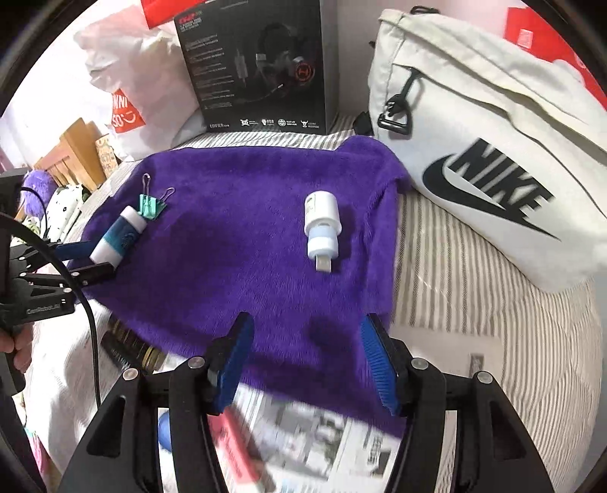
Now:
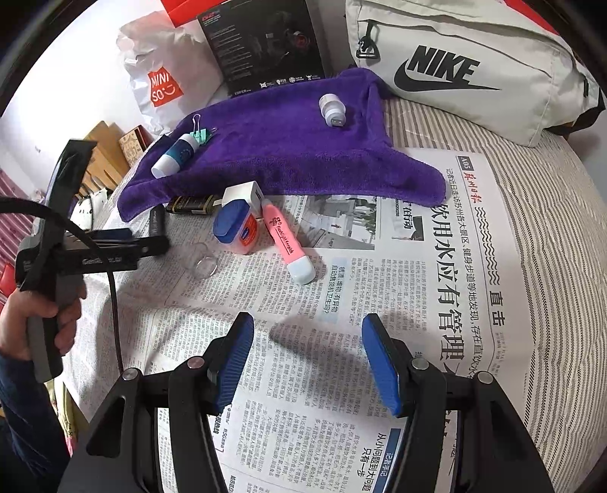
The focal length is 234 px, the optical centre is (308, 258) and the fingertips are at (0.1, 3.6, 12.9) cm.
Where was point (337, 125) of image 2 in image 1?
[323, 269]
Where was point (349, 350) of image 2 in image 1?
out of view
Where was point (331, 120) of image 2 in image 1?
[316, 256]
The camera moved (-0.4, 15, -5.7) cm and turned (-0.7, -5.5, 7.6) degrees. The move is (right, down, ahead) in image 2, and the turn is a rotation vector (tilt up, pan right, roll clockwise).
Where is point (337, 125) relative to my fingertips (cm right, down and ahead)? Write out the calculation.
Same point in image 1: (323, 269)
Lens distortion: too large to triangulate
Estimated depth ≈ 23.0 cm
Right of the camera ≈ 3.2 cm
Down from the camera ≈ -14.9 cm
Offset = (right, down, depth) − fingertips = (3.2, -14.9, 23.0) − (0.1, 3.6, 12.9) = (3.1, -18.5, 10.1) cm
Would closing now pinch that exact spot? no
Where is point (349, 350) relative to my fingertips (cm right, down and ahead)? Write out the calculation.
Same point in image 1: out of view, so can't triangulate
Estimated depth ≈ 12.0 cm
Right of the camera ≈ 2.3 cm
Down from the camera ≈ 5.1 cm
Offset = (right, down, depth) − fingertips = (2.3, 5.1, 12.0) − (0.1, 3.6, 12.9) = (2.2, 1.5, -0.9) cm
Would closing now pinch that exact spot? maybe
